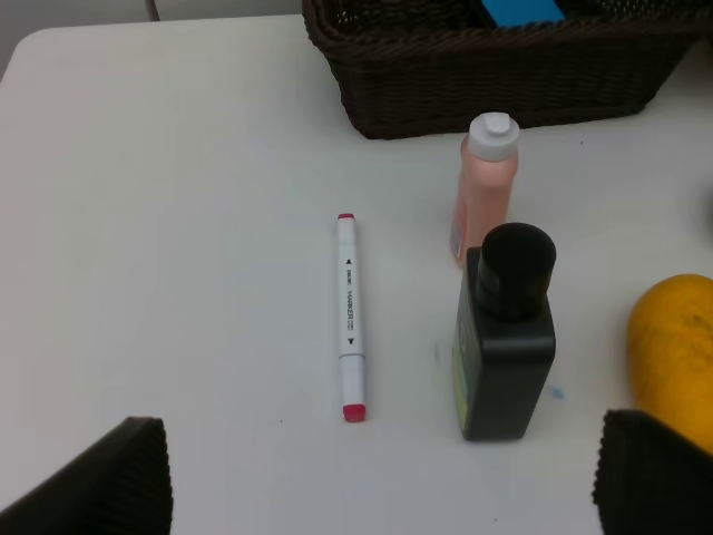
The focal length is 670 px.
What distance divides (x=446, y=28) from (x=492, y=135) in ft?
0.92

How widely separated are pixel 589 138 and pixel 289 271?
0.26 metres

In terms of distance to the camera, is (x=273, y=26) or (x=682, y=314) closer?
(x=682, y=314)

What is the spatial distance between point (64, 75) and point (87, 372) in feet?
0.99

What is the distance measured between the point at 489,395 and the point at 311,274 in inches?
6.66

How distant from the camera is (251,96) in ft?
1.86

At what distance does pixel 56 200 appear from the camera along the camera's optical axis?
0.50m

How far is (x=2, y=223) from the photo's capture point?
19.11 inches

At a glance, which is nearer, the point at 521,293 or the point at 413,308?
the point at 521,293

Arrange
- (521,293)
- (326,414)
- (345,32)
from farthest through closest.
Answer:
1. (345,32)
2. (326,414)
3. (521,293)

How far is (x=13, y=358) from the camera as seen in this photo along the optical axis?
419mm

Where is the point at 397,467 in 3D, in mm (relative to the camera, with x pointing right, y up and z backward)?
(19, -107, -373)

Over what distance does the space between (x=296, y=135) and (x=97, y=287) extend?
0.19 m

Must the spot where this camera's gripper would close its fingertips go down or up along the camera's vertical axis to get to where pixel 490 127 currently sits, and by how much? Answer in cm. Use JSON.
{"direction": "up", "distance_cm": 10.9}

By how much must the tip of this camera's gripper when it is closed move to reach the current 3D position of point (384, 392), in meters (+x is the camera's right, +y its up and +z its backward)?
(0.010, -0.041, -0.276)

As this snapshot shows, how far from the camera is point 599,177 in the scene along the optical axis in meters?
0.50

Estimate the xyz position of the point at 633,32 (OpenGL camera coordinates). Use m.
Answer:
(0.177, 0.157, -0.447)

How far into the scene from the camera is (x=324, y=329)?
1.404 ft

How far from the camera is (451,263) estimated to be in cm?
45.8

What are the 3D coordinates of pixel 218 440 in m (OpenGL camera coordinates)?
(-0.081, -0.095, -0.385)

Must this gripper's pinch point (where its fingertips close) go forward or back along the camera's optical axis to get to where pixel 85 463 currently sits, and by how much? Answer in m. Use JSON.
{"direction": "back", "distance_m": 0.024}

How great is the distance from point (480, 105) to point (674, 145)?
0.15m

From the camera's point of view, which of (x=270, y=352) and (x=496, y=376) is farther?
(x=270, y=352)

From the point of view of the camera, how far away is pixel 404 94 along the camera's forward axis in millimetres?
485

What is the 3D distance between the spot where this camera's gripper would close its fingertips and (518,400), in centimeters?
22.5

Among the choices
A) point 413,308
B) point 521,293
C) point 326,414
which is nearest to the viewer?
point 521,293

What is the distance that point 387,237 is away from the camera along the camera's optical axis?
0.47m
